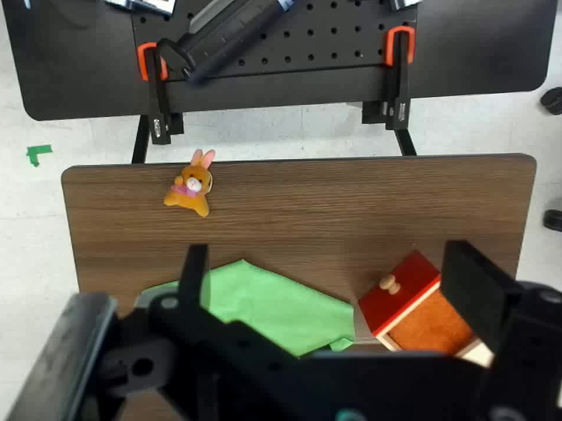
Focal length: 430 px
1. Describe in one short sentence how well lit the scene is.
The scene is brightly and fairly evenly lit.
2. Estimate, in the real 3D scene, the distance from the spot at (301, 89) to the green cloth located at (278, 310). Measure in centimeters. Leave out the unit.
31.9
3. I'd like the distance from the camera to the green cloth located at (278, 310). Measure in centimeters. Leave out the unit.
63.5
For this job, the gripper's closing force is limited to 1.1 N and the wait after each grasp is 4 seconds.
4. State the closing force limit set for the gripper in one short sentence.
The gripper's closing force is limited to 1.1 N.
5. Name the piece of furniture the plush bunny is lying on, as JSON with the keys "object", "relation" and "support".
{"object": "plush bunny", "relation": "on", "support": "brown wood-grain table"}
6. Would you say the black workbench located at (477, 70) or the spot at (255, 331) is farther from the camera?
black workbench located at (477, 70)
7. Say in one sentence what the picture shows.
A view from above past dark gripper parts shows a brown wood-grain table holding a small plush bunny, a green cloth and a red-fronted drawer, with a black surface with clamps beyond it.
